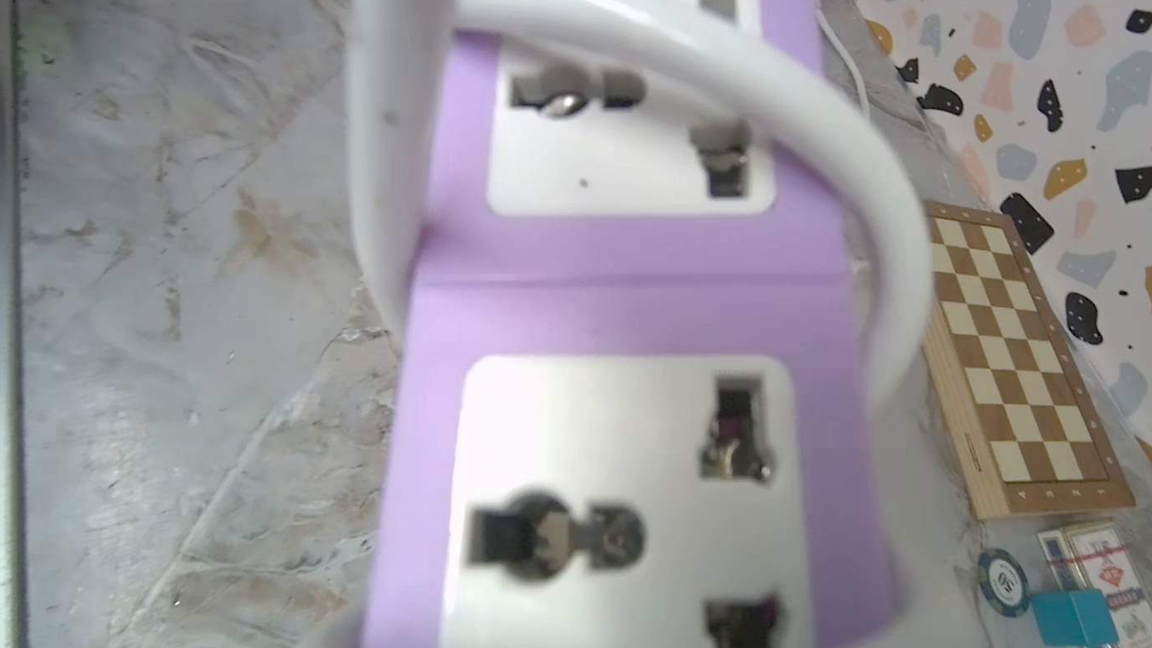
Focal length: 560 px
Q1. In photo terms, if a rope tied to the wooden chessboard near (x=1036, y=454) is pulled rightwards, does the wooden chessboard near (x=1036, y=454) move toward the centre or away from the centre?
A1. away from the centre

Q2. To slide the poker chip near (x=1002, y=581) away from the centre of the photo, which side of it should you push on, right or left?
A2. left

